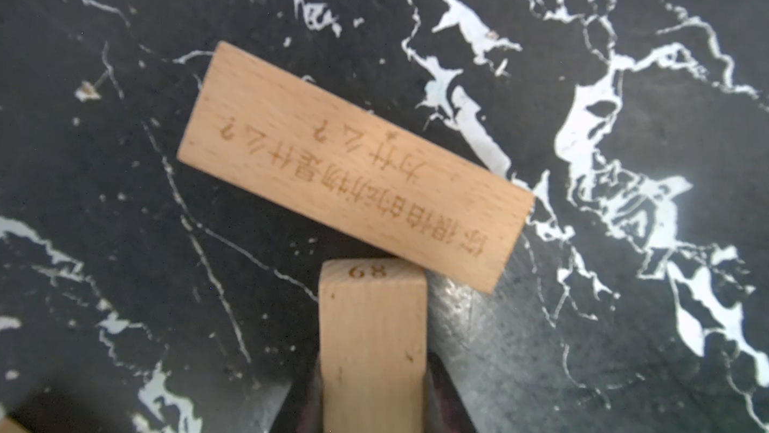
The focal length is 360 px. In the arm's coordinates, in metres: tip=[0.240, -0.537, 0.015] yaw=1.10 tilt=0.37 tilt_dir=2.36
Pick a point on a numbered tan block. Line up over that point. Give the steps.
Numbered tan block: pixel (371, 325)
Going straight down, the gripper lands at: (381, 376)
Offset right in the picture ≈ -0.004 m
Offset up in the picture ≈ 0.021 m
Picture right, in the arm's axes = (cos(yaw), sin(yaw)) = (cos(1.10), sin(1.10)) = (0.454, 0.891)
Picture up, in the arm's axes = (-sin(yaw), cos(yaw)) = (-0.891, 0.454)
Move = offset right × picture right + offset up × picture up = -0.004 × (0.454, 0.891) + 0.021 × (-0.891, 0.454) = (-0.021, 0.006) m
Goal = tip + move = (0.240, -0.537) + (-0.021, 0.006) = (0.219, -0.531) m
Distance to move = √((-0.021)² + 0.006²) = 0.022 m
Lined up to begin with (within 0.02 m)? 0.022 ≥ 0.02, so no
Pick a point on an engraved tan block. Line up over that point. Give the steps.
Engraved tan block: pixel (355, 168)
Going straight down, the gripper lands at: (381, 376)
Offset right in the picture ≈ -0.007 m
Offset up in the picture ≈ 0.053 m
Picture right, in the arm's axes = (cos(yaw), sin(yaw)) = (cos(1.10), sin(1.10)) = (0.454, 0.891)
Picture up, in the arm's axes = (-sin(yaw), cos(yaw)) = (-0.891, 0.454)
Move = offset right × picture right + offset up × picture up = -0.007 × (0.454, 0.891) + 0.053 × (-0.891, 0.454) = (-0.050, 0.018) m
Goal = tip + move = (0.240, -0.537) + (-0.050, 0.018) = (0.190, -0.519) m
Distance to move = √((-0.050)² + 0.018²) = 0.053 m
Lined up to begin with (within 0.02 m)? 0.053 ≥ 0.02, so no
